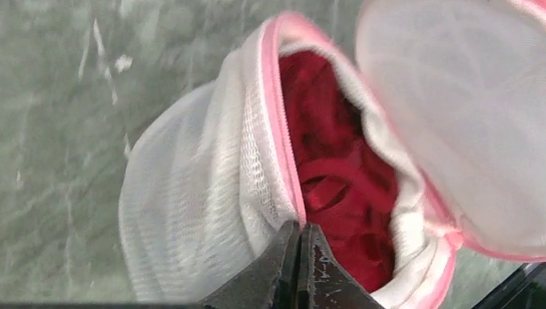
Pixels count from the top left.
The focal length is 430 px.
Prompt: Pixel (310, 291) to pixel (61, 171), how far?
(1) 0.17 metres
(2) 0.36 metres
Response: 1

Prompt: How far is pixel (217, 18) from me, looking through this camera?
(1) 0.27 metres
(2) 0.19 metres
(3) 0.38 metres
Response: 1

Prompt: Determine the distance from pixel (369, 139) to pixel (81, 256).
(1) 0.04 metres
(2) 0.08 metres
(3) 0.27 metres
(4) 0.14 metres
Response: 4

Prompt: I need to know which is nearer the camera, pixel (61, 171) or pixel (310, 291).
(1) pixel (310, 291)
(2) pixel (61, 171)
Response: 1

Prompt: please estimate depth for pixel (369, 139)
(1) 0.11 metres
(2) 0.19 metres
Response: 2

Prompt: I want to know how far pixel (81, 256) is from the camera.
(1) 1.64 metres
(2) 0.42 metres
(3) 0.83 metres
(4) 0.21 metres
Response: 4

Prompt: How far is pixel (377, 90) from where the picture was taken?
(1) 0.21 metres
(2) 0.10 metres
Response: 1

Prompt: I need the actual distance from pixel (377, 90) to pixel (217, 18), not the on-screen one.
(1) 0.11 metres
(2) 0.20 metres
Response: 1

